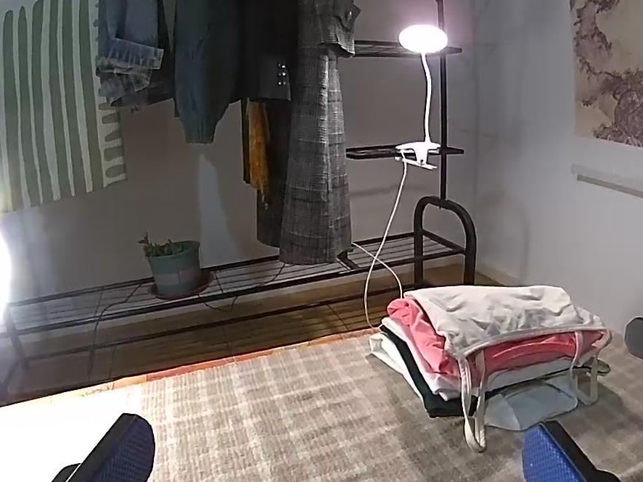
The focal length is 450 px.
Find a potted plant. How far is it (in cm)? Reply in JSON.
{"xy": [173, 263], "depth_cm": 111.8}
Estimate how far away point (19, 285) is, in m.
1.351
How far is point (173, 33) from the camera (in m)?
0.825
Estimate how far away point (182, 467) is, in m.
0.447
